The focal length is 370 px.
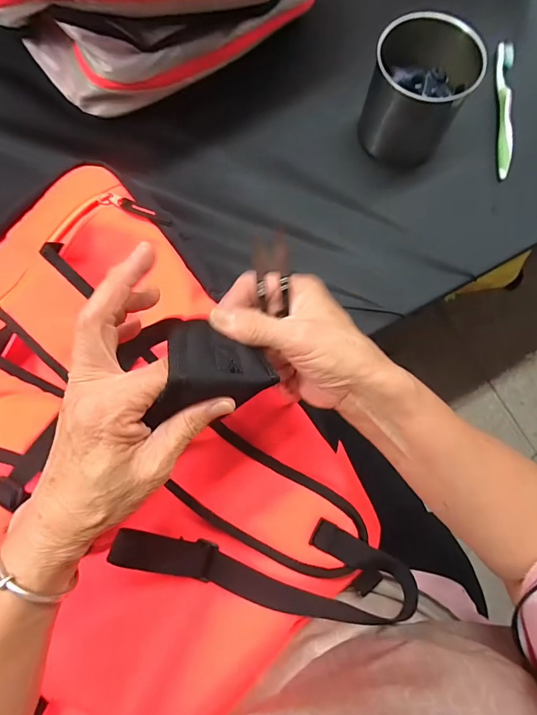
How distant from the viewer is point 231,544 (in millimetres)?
338

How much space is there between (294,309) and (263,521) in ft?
0.63

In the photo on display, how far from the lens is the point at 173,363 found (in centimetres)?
20.1

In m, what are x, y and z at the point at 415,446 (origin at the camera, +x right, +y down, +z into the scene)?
(0.103, 0.063, 0.263)

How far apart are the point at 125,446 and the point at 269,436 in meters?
0.16

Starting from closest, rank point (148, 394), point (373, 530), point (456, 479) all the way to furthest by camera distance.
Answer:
point (148, 394) < point (456, 479) < point (373, 530)

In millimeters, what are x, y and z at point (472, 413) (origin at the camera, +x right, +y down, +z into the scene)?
(610, 168, 1118)

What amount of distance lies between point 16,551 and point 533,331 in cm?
140.3

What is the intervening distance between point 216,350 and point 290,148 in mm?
340

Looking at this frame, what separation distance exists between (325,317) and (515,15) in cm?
61.1

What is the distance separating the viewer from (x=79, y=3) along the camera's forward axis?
345mm

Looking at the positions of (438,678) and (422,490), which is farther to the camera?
(422,490)

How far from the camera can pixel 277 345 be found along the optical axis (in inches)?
9.27

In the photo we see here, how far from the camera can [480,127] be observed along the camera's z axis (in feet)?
1.47

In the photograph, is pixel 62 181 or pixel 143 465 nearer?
pixel 143 465

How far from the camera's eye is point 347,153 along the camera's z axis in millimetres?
444

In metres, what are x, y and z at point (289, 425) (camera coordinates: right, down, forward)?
(0.019, 0.063, 0.344)

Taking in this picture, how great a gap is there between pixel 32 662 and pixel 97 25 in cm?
51.3

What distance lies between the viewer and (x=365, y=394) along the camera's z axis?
0.25 metres

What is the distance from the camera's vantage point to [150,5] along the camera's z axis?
36.7 centimetres

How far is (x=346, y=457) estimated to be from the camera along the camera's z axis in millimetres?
378

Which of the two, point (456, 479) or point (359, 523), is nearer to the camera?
point (456, 479)

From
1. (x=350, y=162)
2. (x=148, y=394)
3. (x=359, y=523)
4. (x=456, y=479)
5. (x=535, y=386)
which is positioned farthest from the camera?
(x=535, y=386)
